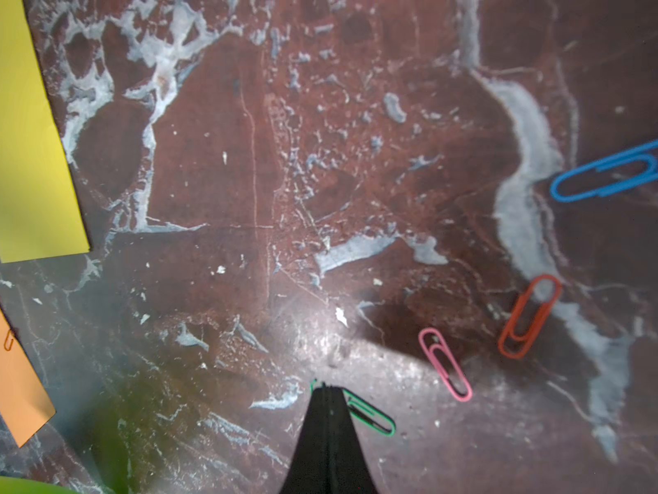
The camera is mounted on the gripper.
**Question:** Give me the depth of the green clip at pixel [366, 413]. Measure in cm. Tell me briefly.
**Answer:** Looks like 12cm.

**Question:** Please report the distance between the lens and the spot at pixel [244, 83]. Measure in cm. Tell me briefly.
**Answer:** Roughly 11cm from the viewpoint.

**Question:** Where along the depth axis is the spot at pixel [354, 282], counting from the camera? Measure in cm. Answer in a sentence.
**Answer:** It's roughly 11cm from the lens.

